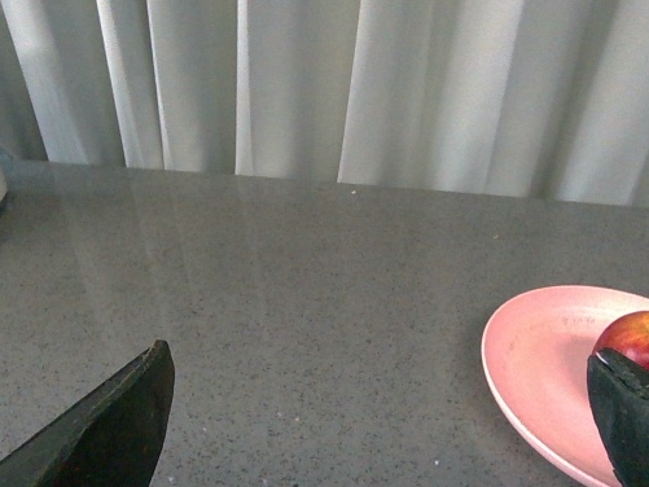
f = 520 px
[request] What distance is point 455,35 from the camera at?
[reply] 63.0 centimetres
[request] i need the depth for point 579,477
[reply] 32.1 centimetres
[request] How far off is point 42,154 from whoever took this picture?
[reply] 83.4 centimetres
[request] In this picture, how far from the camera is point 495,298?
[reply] 51.1 centimetres
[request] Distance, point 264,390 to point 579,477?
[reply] 22.9 centimetres
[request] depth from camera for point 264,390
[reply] 40.7 centimetres
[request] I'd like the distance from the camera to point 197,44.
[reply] 67.7 centimetres
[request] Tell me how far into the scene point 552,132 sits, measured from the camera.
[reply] 67.2 centimetres
